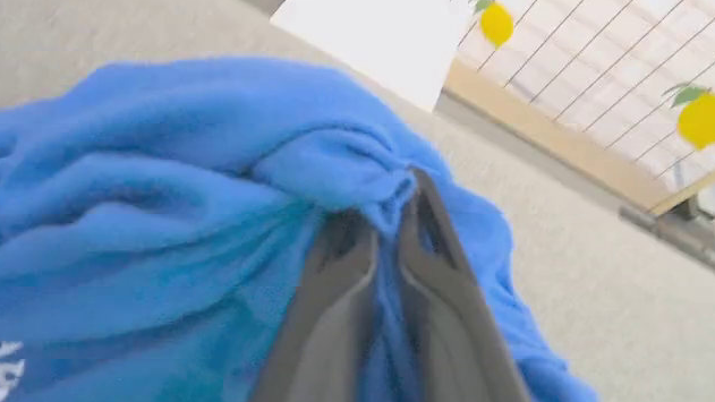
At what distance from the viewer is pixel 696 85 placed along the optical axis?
744 millimetres

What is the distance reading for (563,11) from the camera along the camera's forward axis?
2.392 feet

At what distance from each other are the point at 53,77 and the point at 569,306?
0.278 meters

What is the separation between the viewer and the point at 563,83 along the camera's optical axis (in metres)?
0.811

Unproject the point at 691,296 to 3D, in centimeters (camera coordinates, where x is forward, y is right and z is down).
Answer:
(34.5, 20.8, 5.9)

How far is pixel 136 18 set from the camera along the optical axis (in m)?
0.290

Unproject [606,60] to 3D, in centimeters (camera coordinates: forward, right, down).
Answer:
(76.3, 35.3, -20.1)

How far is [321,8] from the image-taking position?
2.215 ft

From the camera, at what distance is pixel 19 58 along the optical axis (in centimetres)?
25.1

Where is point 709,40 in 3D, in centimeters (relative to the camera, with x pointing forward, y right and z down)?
(69.3, 46.1, -21.0)

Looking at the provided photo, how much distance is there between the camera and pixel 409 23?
0.726 m

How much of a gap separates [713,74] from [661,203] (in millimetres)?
265

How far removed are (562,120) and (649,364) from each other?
0.629m

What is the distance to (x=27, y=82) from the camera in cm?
24.4

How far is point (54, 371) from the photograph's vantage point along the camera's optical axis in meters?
0.131

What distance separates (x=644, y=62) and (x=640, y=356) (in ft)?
1.917
